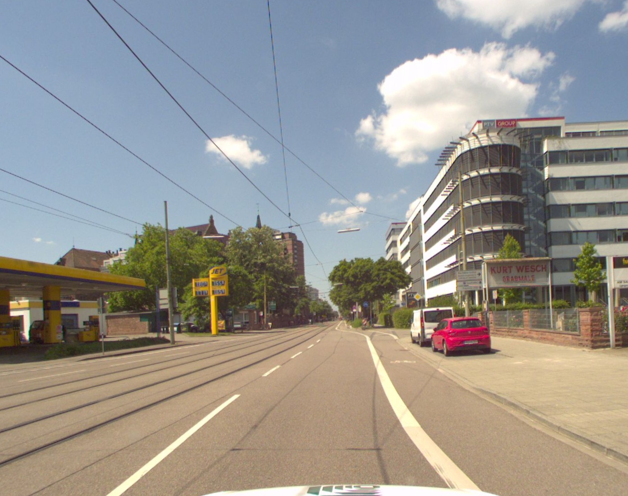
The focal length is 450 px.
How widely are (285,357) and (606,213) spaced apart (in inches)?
1981

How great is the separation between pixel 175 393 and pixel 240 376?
2.68m

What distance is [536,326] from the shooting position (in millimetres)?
18639

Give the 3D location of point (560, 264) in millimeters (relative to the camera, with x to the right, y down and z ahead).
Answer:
(29879, 1982, 52617)

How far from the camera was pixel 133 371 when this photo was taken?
50.3 ft

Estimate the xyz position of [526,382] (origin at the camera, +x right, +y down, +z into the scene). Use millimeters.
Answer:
(4443, 2764, 8758)

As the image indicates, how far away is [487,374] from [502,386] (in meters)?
2.13

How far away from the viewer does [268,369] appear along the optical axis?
1365 cm

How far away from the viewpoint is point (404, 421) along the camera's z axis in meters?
6.08

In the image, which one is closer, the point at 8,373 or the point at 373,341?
the point at 8,373

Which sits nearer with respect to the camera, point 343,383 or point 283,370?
point 343,383

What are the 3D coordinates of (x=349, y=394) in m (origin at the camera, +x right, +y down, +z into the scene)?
(0.73, 2.93, 8.66)

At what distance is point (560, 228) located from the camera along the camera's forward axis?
166 ft

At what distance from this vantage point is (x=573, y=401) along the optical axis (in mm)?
6590

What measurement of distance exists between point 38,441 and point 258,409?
3.17 meters

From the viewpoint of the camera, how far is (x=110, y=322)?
69873 millimetres

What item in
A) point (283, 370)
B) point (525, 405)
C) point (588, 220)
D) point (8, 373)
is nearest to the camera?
point (525, 405)

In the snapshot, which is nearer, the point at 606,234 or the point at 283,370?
the point at 283,370

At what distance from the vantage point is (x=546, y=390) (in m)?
7.73

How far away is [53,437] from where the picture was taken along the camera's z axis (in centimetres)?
618

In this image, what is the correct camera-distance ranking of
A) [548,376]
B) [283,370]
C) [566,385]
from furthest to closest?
[283,370], [548,376], [566,385]

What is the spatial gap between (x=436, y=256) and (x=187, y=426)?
63.2 metres

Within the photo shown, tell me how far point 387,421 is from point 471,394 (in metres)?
2.97
